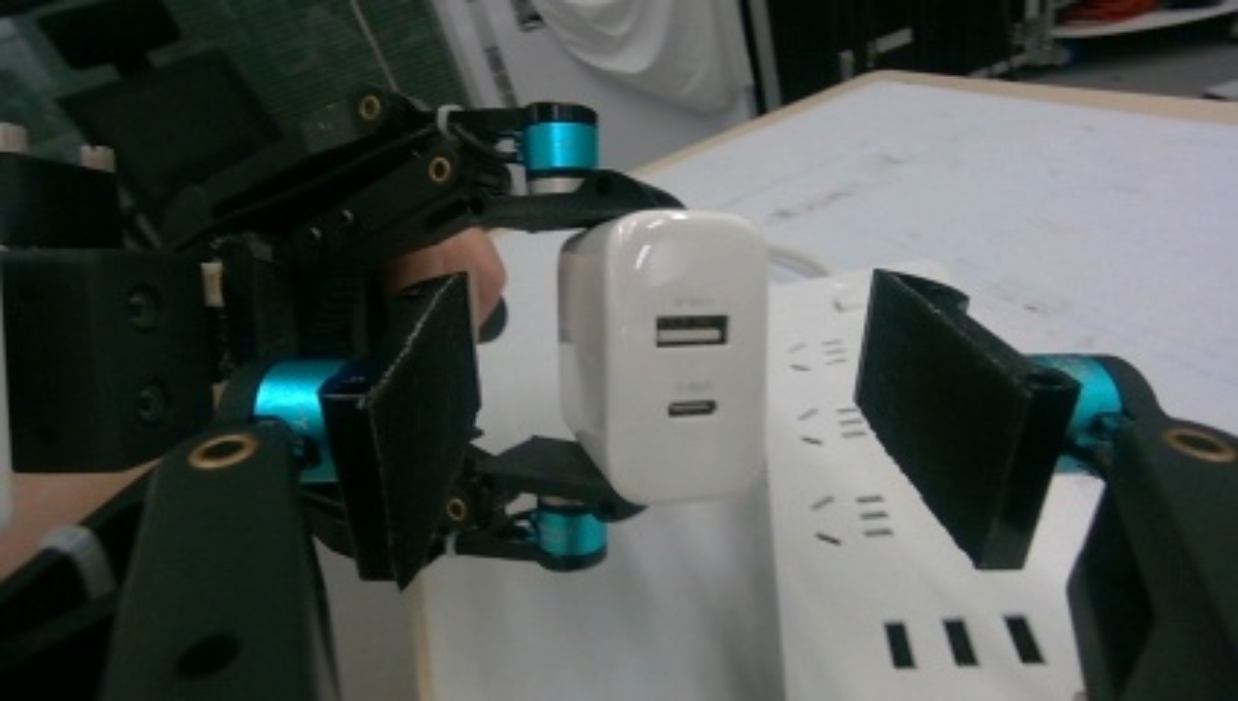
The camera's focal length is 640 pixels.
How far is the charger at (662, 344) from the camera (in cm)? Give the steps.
Physical size ≈ 4.7 cm
Edge pixels: (662, 211), (662, 500)
Apparent size = 500 - 211 = 289 px
Distance from the camera = focal length · physical size / apparent size = 640 · 4.7 / 289 = 10.4 cm
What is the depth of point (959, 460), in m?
0.082
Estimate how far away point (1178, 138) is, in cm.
37.2
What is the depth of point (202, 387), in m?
0.138
